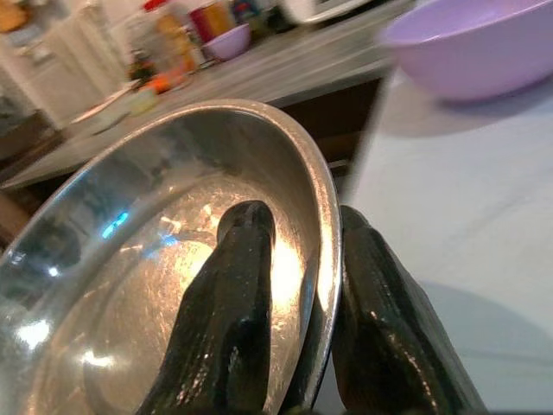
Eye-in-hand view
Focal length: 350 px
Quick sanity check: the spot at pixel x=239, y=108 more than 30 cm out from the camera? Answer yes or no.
No
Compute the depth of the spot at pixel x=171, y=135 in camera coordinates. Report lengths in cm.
The spot at pixel x=171, y=135 sits about 16 cm away.
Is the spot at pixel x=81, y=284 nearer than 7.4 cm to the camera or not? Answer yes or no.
No
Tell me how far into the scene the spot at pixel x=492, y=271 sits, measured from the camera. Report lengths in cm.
14 cm.
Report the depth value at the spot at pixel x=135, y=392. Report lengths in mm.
135 mm, roughly.
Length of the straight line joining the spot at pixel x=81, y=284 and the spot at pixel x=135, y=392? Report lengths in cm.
Close to 7 cm.
